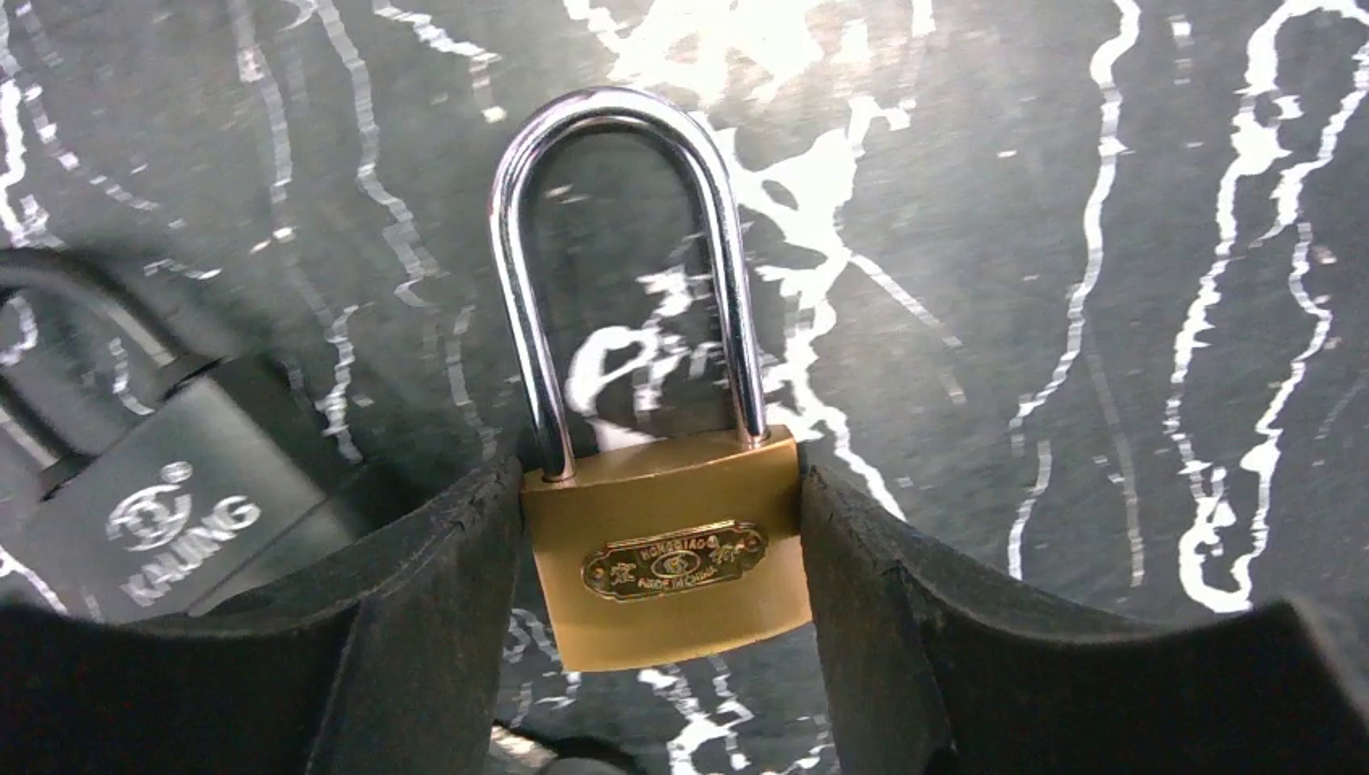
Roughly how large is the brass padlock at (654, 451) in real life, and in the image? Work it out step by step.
True span ≈ 11.4 cm
Edges: (587, 91), (693, 656)
Apparent span = √((693 - 587)² + (656 - 91)²) = 575 px
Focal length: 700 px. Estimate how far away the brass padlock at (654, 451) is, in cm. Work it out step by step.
Distance from the camera = focal length × true span / apparent span = 700 × 11.4 / 575 = 13.9 cm
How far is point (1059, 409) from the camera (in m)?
0.152
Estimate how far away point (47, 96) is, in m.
0.126
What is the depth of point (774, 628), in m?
0.147
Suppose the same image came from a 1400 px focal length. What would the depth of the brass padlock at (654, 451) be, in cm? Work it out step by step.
Distance from the camera = focal length × true span / apparent span = 1400 × 11.4 / 575 = 27.8 cm
